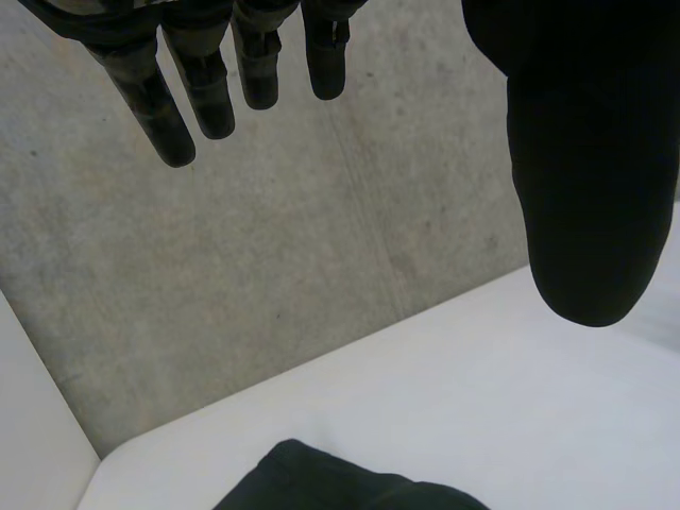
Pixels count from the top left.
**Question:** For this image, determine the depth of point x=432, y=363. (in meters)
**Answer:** 0.596 meters

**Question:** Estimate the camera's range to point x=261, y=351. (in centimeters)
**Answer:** 72.6 centimeters

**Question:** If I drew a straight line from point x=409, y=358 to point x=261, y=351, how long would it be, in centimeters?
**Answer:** 25.9 centimeters

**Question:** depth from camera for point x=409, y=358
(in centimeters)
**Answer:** 63.5 centimeters

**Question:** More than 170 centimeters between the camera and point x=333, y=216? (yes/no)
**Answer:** no

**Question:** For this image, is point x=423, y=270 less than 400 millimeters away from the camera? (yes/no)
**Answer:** no

